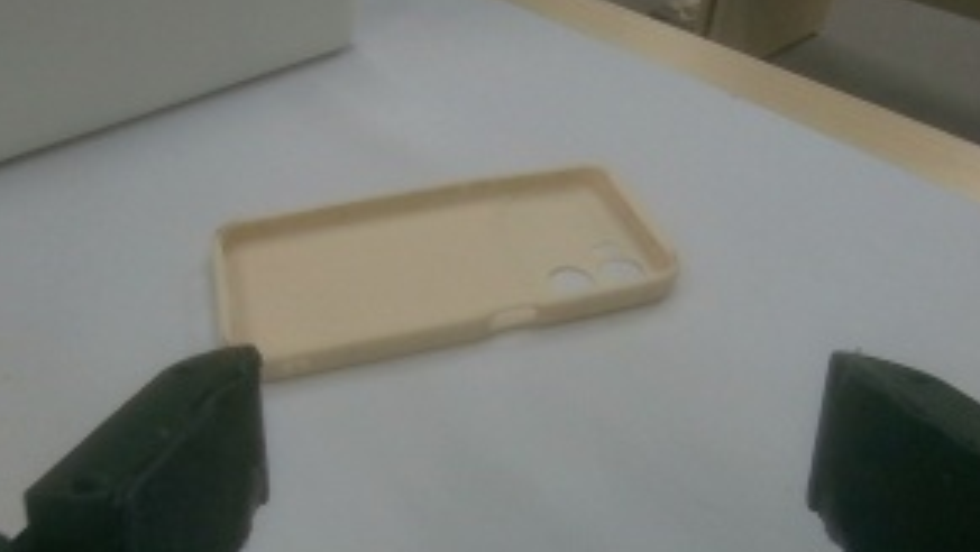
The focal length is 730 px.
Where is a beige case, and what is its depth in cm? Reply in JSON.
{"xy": [432, 270], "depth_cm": 28.1}
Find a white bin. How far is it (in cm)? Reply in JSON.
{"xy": [8, 48], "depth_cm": 30.2}
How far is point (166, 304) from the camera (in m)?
0.268
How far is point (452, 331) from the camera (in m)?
0.253
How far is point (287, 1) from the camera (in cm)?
37.1
